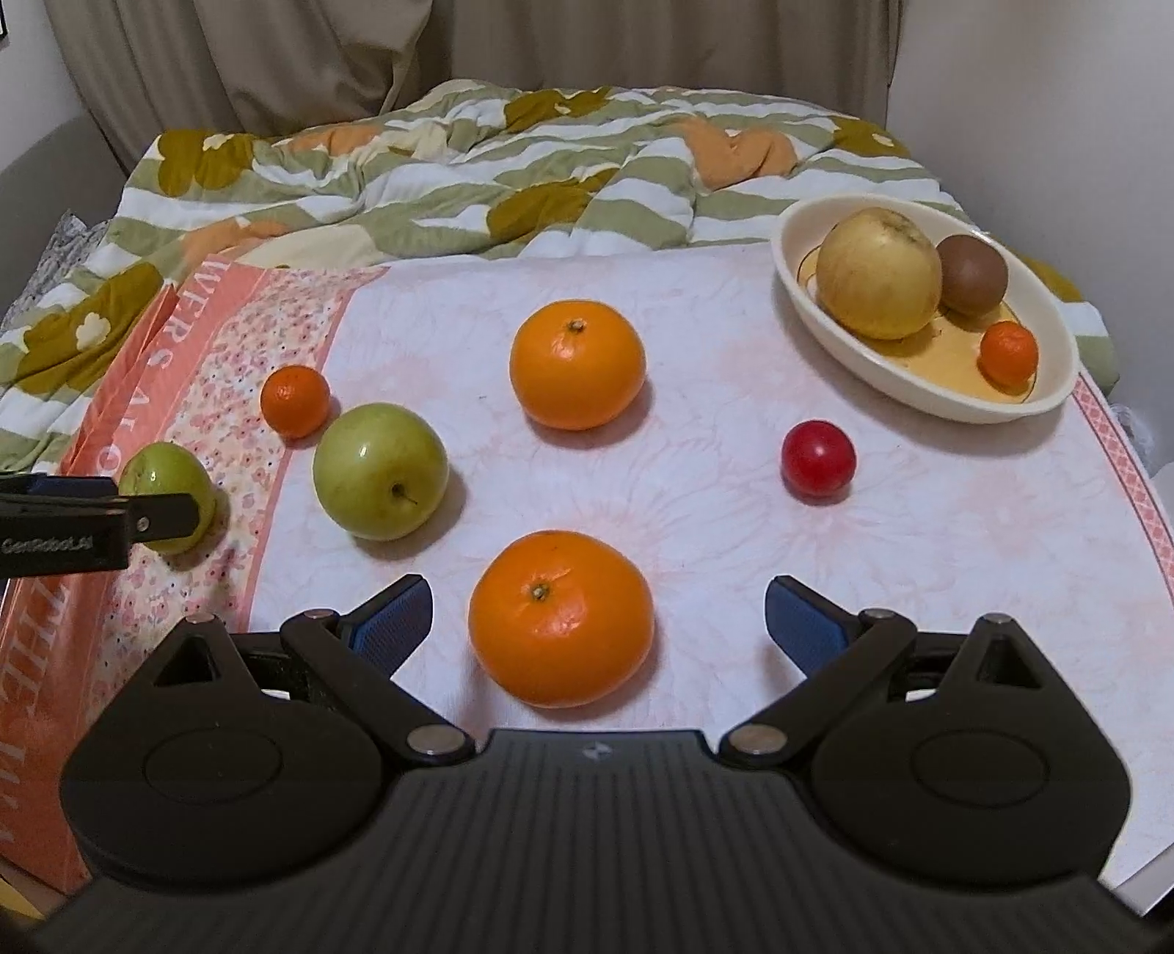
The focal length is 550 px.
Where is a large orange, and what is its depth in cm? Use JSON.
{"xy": [560, 614], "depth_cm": 15.2}
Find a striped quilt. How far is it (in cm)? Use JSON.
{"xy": [475, 170], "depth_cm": 80.6}
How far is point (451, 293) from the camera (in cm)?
31.4
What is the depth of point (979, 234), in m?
0.29
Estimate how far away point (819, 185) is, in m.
0.74
